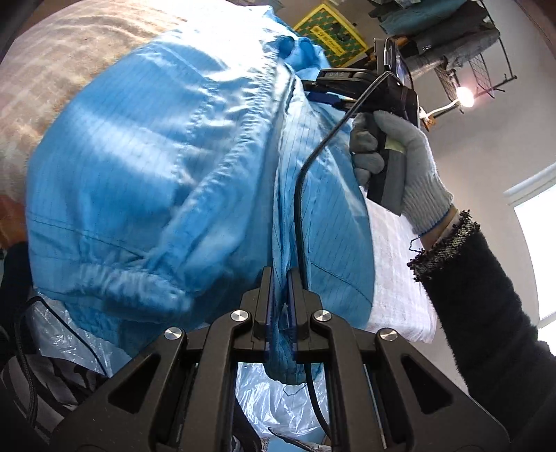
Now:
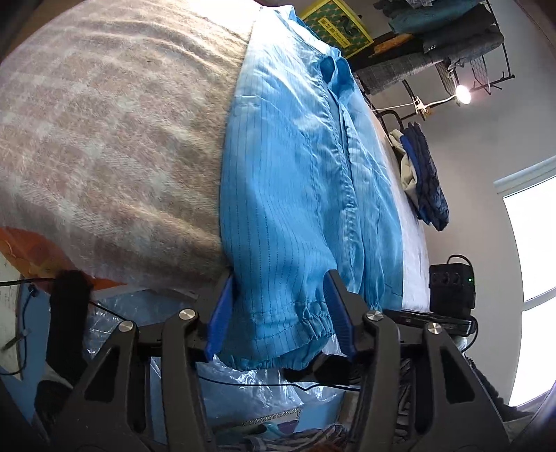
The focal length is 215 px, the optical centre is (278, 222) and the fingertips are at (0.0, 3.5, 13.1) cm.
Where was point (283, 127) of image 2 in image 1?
[179, 71]
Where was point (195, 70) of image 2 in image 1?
[120, 41]
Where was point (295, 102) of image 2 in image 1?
[216, 58]
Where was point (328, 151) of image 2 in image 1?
[239, 97]
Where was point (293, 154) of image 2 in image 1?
[181, 93]
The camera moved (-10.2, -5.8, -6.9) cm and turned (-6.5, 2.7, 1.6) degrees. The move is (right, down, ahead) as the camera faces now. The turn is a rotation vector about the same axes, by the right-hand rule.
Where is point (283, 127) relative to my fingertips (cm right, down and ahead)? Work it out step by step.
Same point in image 1: (179, 71)
Lens distortion: too large to triangulate
Depth: about 17.9 cm
Right of the camera: about 0.4 cm
Down from the camera: about -8.5 cm
From the fingertips = (right, down, depth) - fingertips = (0.4, -8.5, 17.9) - (0.0, 3.5, 13.1) = (0.4, -12.0, 4.8) cm
Between the fingers? no
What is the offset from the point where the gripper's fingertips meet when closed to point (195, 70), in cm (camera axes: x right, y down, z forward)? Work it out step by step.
Same point in image 1: (120, 41)
Lens distortion: too large to triangulate
Depth: about 15.4 cm
Right of the camera: about -7.8 cm
Down from the camera: about -14.3 cm
From the fingertips = (right, down, depth) - fingertips = (-7.8, -14.3, 15.4) - (0.0, 3.5, 13.1) = (-7.8, -17.8, 2.3) cm
Between the fingers? no
